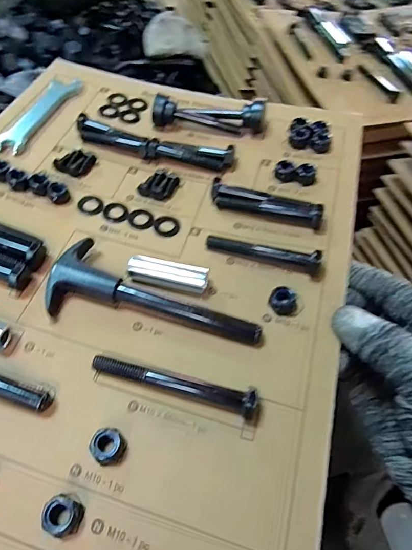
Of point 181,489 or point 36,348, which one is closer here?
point 181,489

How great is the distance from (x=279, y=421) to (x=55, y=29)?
0.856 m

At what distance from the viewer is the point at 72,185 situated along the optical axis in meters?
0.291

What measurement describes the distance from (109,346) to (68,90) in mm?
263

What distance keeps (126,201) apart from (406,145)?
0.342m

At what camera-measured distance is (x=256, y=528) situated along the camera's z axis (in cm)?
17.4

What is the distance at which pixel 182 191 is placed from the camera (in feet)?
0.979

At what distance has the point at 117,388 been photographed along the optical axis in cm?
20.8

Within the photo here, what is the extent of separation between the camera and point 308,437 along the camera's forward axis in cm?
19.8

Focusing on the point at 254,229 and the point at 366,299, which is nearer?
the point at 366,299

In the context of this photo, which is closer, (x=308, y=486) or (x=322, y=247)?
(x=308, y=486)

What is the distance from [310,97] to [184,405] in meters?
0.499

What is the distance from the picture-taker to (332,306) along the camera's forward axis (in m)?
0.239

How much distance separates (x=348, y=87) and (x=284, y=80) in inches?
4.02

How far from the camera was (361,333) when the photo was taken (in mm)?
214

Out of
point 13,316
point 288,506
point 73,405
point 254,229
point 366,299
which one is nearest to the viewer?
point 288,506

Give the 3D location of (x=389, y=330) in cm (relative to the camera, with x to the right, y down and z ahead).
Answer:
(9.6, 3.0, 20.8)

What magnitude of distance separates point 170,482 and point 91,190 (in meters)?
0.211

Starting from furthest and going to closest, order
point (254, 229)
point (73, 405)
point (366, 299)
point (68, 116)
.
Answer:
point (68, 116) → point (254, 229) → point (366, 299) → point (73, 405)

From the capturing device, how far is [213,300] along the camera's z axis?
0.243 m

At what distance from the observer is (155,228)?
0.277 meters

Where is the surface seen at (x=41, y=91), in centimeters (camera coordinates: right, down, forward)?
(-15.2, -16.7, 34.8)

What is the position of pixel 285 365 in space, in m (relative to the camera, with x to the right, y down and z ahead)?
(0.044, 0.052, 0.221)
